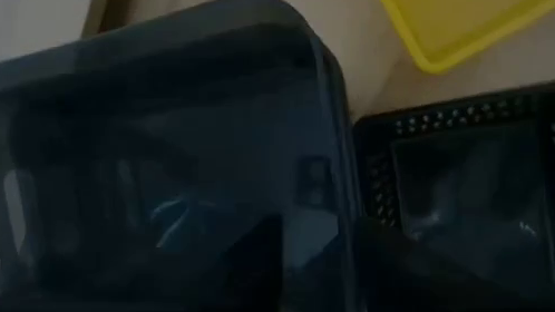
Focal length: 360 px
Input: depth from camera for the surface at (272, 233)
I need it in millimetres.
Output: approx. 89 millimetres
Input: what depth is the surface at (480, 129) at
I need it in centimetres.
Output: approx. 20.6 centimetres
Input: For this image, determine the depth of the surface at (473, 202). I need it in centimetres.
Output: approx. 21.0 centimetres
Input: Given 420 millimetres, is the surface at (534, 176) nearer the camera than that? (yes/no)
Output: yes
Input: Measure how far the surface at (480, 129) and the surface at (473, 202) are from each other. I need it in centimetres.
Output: approx. 4.3 centimetres
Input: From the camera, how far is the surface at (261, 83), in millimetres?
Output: approx. 207 millimetres
